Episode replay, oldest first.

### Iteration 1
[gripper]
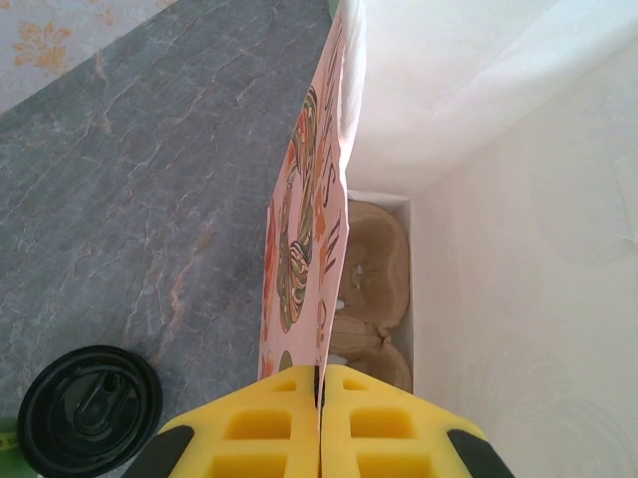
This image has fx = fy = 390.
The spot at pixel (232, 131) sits 402 millimeters from the camera.
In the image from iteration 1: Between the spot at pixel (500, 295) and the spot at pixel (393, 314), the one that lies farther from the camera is the spot at pixel (393, 314).
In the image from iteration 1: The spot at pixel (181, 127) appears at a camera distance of 402 millimeters.

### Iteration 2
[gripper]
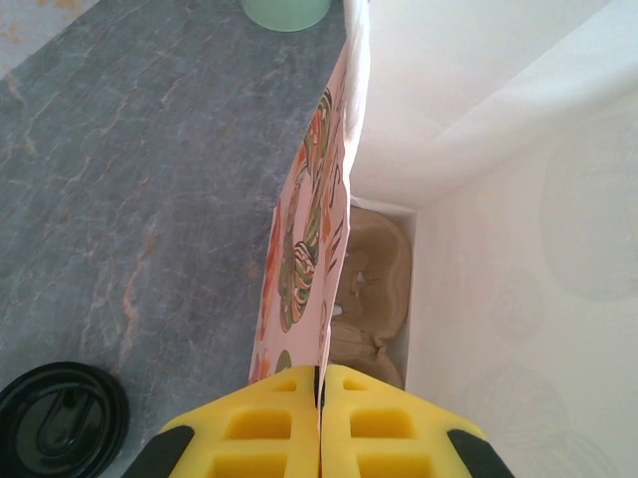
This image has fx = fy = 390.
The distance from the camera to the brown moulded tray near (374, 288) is 283 millimeters.
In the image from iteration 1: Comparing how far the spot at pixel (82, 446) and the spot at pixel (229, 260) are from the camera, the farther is the spot at pixel (229, 260).
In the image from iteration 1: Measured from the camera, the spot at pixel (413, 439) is 62 millimeters away.

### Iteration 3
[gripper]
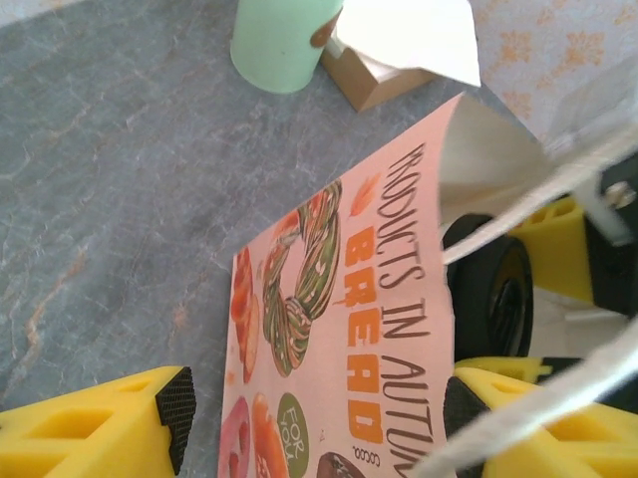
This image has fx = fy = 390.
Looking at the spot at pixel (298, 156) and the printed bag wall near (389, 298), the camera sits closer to the printed bag wall near (389, 298).

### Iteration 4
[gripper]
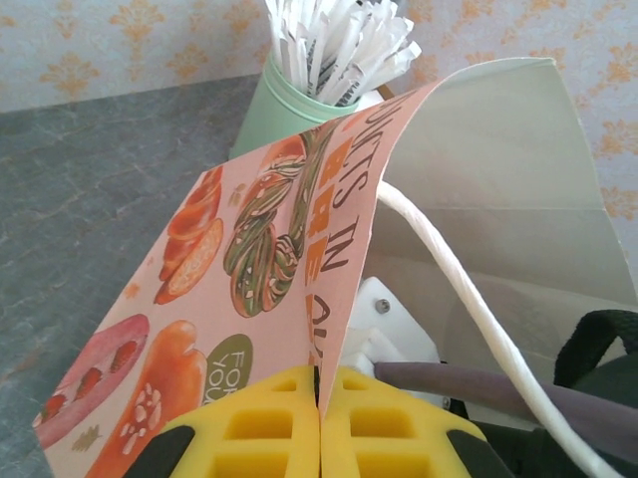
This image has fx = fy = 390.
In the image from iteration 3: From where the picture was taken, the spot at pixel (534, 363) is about 127 millimeters away.

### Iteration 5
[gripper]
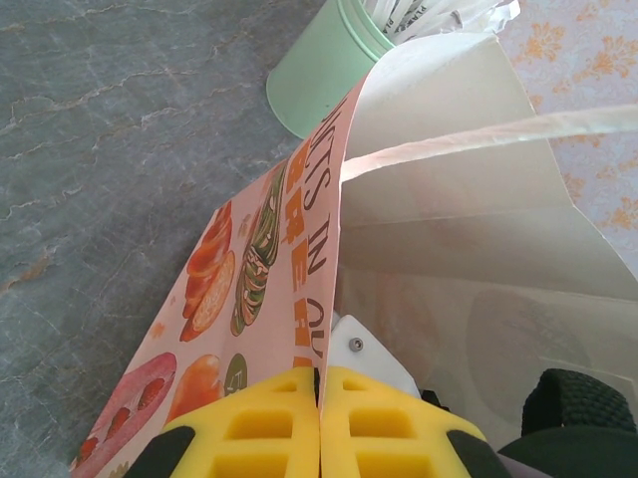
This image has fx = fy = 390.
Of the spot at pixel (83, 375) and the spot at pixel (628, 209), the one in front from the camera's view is the spot at pixel (83, 375).

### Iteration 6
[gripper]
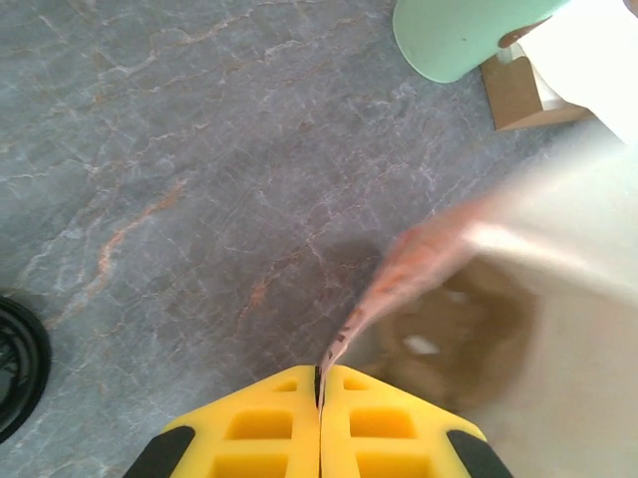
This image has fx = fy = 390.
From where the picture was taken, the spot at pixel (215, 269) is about 305 millimeters away.
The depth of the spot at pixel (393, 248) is 368 millimeters.
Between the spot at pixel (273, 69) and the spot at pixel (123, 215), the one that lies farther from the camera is the spot at pixel (273, 69).
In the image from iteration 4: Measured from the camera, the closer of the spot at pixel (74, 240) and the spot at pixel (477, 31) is the spot at pixel (74, 240).
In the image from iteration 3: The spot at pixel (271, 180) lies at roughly 432 millimeters from the camera.
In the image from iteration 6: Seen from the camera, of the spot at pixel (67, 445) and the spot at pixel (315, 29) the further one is the spot at pixel (315, 29).
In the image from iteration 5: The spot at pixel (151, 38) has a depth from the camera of 380 millimeters.
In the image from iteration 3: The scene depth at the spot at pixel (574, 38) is 549 millimeters.
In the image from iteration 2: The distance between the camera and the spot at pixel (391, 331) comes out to 268 millimeters.
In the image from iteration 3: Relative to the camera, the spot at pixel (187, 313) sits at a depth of 359 millimeters.
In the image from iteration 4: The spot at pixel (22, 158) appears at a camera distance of 384 millimeters.
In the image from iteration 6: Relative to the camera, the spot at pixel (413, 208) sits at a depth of 386 millimeters.
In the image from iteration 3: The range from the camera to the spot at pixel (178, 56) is 447 millimeters.
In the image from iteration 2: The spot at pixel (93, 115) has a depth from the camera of 404 millimeters.
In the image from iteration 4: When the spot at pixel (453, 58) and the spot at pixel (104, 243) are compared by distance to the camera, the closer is the spot at pixel (104, 243).
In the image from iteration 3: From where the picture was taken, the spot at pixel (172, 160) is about 404 millimeters away.
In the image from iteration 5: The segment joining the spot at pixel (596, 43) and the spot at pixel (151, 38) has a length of 564 millimeters.
